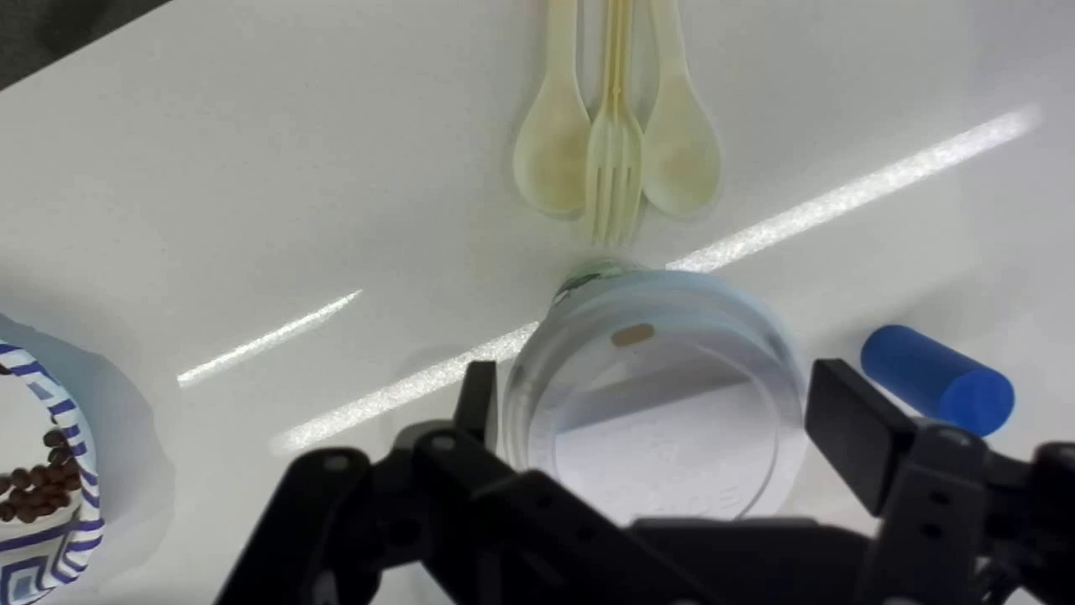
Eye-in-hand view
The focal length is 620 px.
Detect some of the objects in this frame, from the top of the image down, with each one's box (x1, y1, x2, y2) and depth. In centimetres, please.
cream plastic fork: [583, 0, 643, 245]; 25.7 cm
cream plastic spoon: [642, 0, 721, 218]; 26.1 cm
cream plastic spoon: [513, 0, 590, 215]; 26.1 cm
white lidded cup: [501, 260, 806, 523]; 15.8 cm
blue cylinder: [861, 325, 1015, 436]; 24.1 cm
blue patterned bowl: [0, 340, 105, 605]; 29.1 cm

